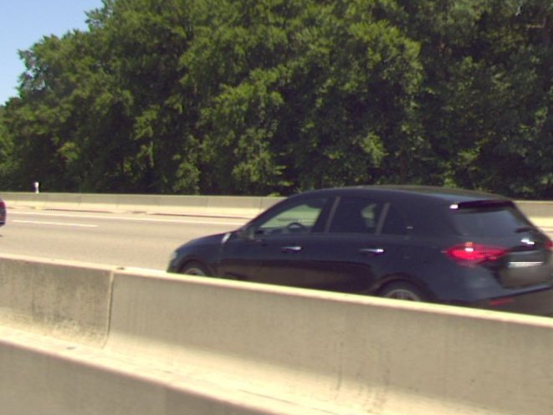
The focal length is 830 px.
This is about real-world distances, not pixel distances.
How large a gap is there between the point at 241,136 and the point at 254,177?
172 inches

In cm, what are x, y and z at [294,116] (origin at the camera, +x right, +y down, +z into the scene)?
(145, -676, 6384)

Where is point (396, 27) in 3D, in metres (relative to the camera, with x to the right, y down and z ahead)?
(7.91, -11.44, 53.54)

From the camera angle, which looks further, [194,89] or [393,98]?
[194,89]

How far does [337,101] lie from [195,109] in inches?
1046

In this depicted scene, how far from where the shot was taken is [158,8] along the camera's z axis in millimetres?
77861

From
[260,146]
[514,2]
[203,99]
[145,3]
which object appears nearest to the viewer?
[514,2]

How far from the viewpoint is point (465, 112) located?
55.9 metres

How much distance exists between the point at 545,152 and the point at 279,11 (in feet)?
78.6

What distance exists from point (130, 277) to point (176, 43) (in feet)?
198

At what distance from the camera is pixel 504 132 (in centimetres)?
5264

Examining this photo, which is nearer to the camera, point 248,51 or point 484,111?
point 484,111

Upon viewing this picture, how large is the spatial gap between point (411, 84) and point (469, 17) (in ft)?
18.6

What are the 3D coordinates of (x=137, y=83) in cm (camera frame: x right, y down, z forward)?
(-1285, -1131, 7894)

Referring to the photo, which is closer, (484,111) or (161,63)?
(484,111)

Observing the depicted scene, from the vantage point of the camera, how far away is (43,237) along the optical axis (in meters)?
22.3

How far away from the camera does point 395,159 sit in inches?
2524

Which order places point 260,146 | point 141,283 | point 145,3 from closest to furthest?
point 141,283 < point 260,146 < point 145,3

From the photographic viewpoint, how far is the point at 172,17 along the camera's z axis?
74138 millimetres

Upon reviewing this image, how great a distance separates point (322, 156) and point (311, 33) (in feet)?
25.7

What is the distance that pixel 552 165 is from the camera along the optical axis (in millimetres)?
51327

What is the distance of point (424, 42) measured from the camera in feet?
186

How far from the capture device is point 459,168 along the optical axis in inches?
2145
